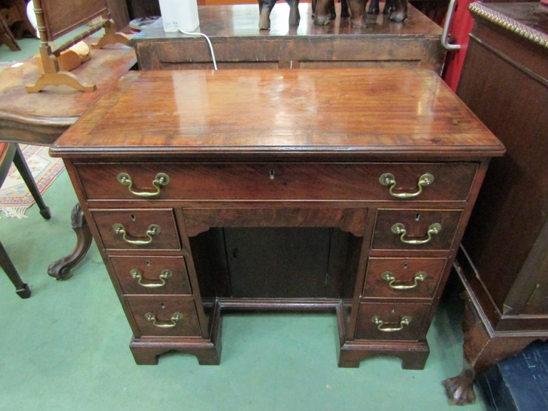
Measured across, the carved lion paw foot located at 460,389 comes to 8 cm.
Looking at the carved lion paw foot located at 460,389 and the mahogany kneehole desk located at 279,200, what sits nearer the lens is the mahogany kneehole desk.
